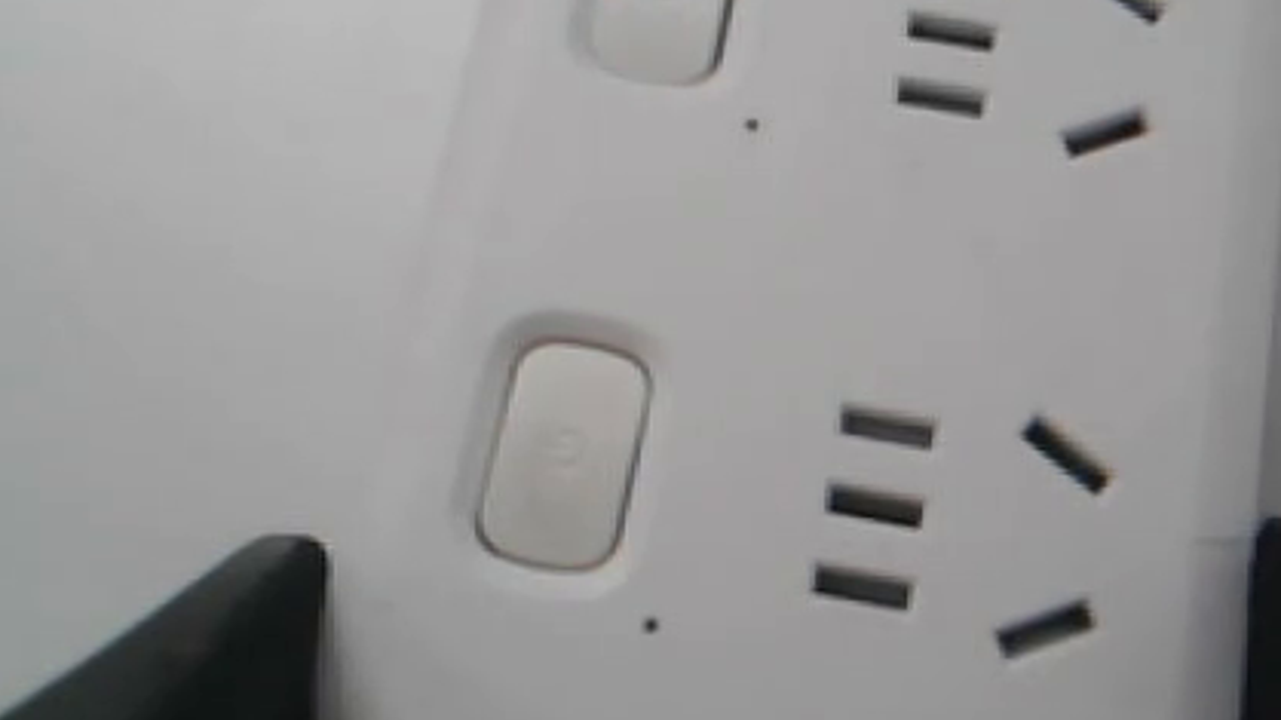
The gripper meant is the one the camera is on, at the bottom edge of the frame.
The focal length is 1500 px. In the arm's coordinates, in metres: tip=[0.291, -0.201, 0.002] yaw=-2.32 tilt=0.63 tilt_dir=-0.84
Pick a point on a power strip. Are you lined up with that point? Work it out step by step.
Power strip: pixel (792, 577)
Spot straight below the gripper: (790, 697)
Error right in the picture ≈ 0.000 m
Error up in the picture ≈ 0.009 m
Picture right, in the arm's axes = (cos(yaw), sin(yaw)) = (cos(-2.32), sin(-2.32)) = (-0.681, -0.732)
Picture up, in the arm's axes = (-sin(yaw), cos(yaw)) = (0.732, -0.681)
Move = error right × picture right + error up × picture up = 0.000 × (-0.681, -0.732) + 0.009 × (0.732, -0.681) = (0.007, -0.006) m
New position = tip + move = (0.291, -0.201) + (0.007, -0.006) = (0.298, -0.207) m
Length of the move = √(0.007² + (-0.006)²) = 0.009 m
Lined up (within 0.02 m)? 0.009 < 0.02, so yes
